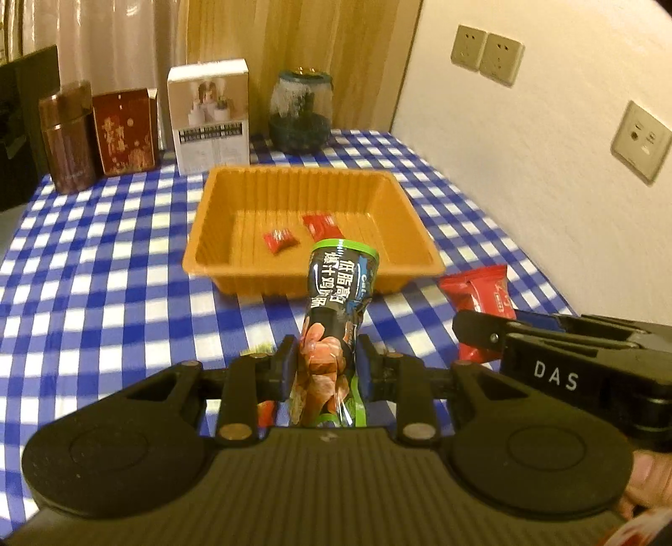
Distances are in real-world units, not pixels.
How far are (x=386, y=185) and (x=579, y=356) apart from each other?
1.311 ft

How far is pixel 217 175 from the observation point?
0.401 m

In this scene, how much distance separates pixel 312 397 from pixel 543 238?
494mm

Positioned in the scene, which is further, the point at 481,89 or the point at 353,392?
the point at 481,89

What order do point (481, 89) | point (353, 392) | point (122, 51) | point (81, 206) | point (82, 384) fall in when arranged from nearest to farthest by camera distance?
point (353, 392) < point (82, 384) < point (81, 206) < point (481, 89) < point (122, 51)

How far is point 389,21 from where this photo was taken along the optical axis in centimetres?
53.6

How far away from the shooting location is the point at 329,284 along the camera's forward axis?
0.544 ft

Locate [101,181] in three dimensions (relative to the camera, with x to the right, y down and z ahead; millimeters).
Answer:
(-427, -159, 460)

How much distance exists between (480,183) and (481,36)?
30.3 cm

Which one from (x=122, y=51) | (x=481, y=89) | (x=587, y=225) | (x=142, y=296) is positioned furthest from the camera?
(x=122, y=51)

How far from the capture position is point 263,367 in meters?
0.099

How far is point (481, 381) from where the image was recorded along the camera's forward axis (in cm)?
8.1

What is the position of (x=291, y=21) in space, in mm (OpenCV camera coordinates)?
(-73, -484, 480)

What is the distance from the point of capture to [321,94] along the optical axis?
515 mm

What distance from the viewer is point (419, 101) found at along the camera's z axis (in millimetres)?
645

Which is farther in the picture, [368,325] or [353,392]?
[368,325]

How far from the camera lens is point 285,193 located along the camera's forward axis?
0.445m

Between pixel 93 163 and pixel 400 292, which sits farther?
pixel 93 163

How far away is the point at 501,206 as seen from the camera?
51.2cm

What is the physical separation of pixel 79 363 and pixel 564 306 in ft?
2.171

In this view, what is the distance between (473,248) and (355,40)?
1.654 feet

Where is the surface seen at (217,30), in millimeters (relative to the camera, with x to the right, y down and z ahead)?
(-209, -443, 440)

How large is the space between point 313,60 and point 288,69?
2.34 inches
